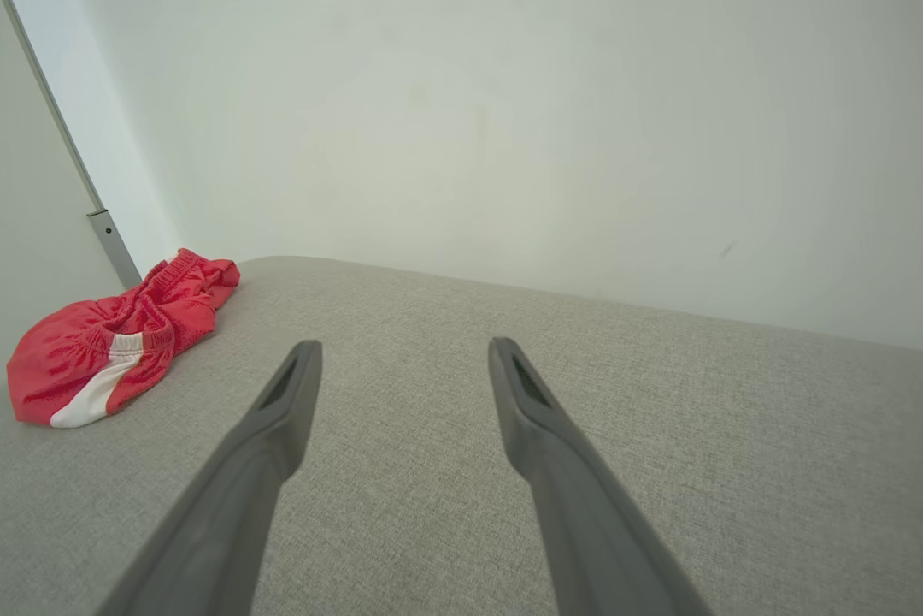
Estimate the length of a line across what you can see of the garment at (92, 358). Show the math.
True size ≈ 20.7 cm
Endpoints: (11, 399), (234, 288)
Apparent size = √((234 − 11)² + (399 − 288)²) = 249 px
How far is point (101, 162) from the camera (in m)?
0.92
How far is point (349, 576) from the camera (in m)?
0.17
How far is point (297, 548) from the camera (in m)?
0.18
